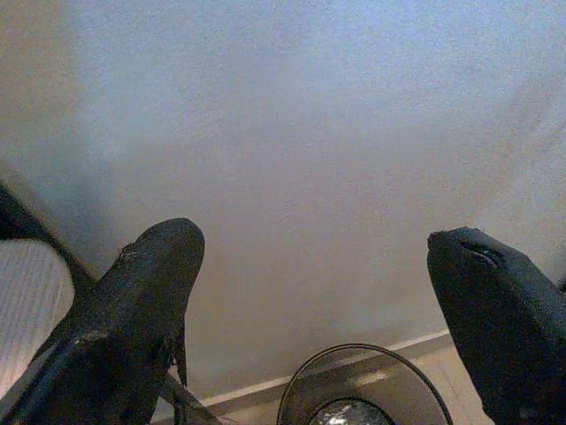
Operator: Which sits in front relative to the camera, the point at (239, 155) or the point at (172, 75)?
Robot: point at (172, 75)
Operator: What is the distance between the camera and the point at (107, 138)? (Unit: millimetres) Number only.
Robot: 242
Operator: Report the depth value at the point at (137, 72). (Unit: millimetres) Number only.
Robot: 215
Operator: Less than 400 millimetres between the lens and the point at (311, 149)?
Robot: yep
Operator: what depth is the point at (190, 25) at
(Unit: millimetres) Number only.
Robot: 203
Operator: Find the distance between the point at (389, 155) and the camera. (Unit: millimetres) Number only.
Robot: 331
